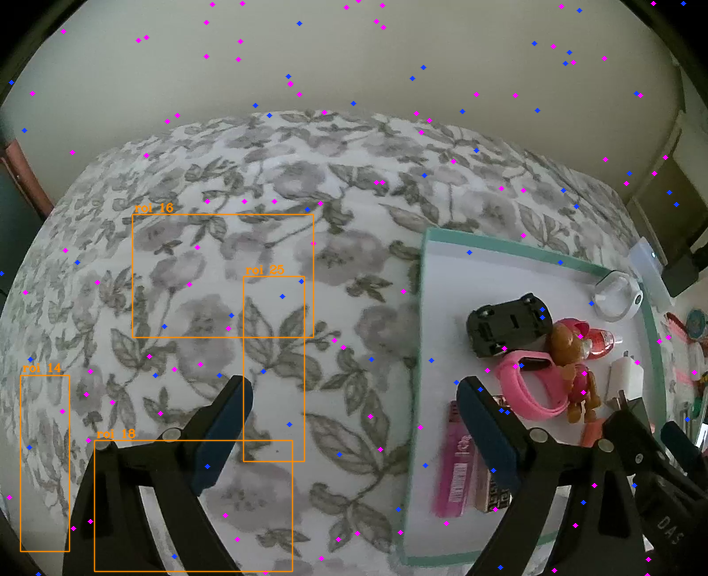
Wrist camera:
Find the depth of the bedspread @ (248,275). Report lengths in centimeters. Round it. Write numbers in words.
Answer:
twenty-one centimetres
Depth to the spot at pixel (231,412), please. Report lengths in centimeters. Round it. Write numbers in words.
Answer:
nine centimetres
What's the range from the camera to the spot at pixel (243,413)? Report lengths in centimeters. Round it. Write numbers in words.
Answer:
ten centimetres
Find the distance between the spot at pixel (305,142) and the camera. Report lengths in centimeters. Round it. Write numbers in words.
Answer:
thirty centimetres
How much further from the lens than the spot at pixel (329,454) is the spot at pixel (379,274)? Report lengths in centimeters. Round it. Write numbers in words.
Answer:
six centimetres
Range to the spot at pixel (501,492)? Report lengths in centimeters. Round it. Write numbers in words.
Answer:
twelve centimetres
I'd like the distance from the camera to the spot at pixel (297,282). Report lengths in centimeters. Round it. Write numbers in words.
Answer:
twenty-one centimetres
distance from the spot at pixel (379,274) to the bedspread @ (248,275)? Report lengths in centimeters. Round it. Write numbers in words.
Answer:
eleven centimetres
